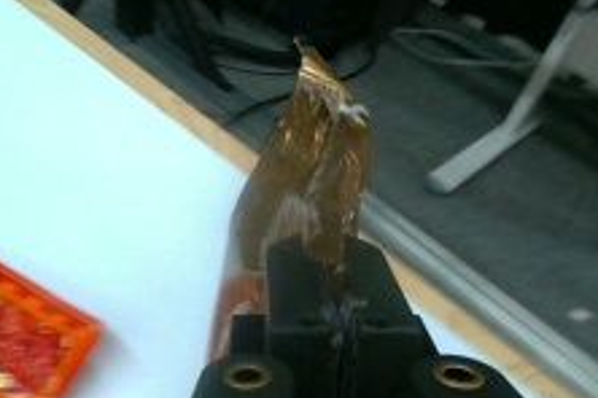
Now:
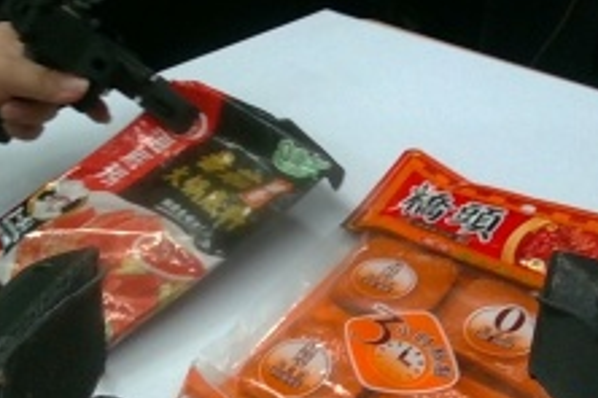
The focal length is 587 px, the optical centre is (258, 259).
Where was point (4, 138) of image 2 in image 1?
out of view
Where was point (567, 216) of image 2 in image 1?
[12, 288]
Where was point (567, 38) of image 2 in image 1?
out of view
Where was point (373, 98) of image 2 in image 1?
out of view
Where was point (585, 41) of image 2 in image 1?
out of view
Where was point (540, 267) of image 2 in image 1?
out of view
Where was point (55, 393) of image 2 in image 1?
on the gripper
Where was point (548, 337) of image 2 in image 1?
on the gripper
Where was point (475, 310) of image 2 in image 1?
out of view
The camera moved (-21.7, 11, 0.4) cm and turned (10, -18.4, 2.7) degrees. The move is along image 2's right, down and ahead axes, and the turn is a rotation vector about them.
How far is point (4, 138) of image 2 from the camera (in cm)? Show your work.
In image 1: out of view, so can't triangulate
Estimated depth ≈ 42.0 cm
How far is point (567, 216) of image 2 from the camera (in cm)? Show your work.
In image 1: (12, 288)
Lens distortion: small
With the camera's turn undone = (12, 288) rotated by (-10, 18.4, -2.7) degrees = (214, 394)
Parallax in x = 214 - 567 = -353 px
Pixels from centre = 214 - 258 = -44 px
Depth = (focal length * move right - pixels from centre * move ahead) / parallax = (587 * (-21.7) - (-44) * 0.4) / (-353) = (-12737.9 - (-17.6)) / (-353) = -12720.3 / (-353) = 36.0 cm
